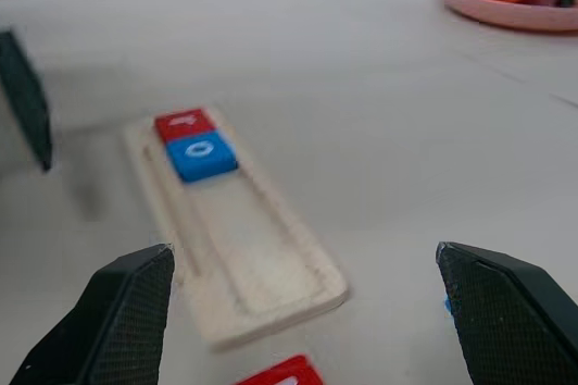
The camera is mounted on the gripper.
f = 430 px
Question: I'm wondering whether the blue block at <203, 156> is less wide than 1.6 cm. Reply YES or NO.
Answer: NO

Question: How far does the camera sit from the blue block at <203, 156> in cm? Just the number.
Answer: 22.7

